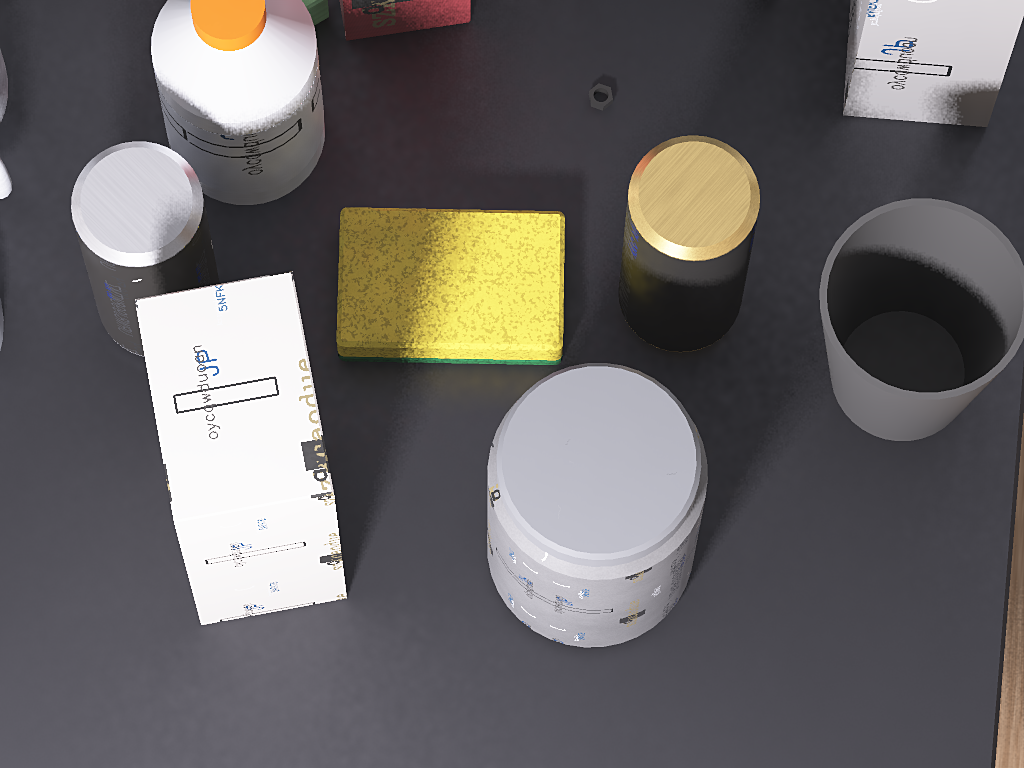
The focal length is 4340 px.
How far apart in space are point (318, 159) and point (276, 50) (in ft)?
0.402

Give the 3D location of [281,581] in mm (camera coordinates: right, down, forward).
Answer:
(-94, 81, 1776)

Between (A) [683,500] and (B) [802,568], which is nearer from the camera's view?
(A) [683,500]

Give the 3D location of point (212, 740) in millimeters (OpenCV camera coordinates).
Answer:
(-125, 149, 1807)

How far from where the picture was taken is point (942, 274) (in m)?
1.818

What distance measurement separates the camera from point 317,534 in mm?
1716

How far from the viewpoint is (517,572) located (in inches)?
68.72

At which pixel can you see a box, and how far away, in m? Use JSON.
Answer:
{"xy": [243, 447], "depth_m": 1.666}

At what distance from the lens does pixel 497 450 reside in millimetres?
1698

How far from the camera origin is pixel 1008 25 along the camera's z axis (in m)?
1.771

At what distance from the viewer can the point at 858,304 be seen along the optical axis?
183.4 centimetres

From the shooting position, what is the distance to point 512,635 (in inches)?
71.70

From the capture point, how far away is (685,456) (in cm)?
169.5

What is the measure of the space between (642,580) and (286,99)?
249mm

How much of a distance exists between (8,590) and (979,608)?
409 millimetres

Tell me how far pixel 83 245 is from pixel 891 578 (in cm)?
37.0

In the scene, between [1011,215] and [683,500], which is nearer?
[683,500]

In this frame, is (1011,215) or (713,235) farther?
(1011,215)
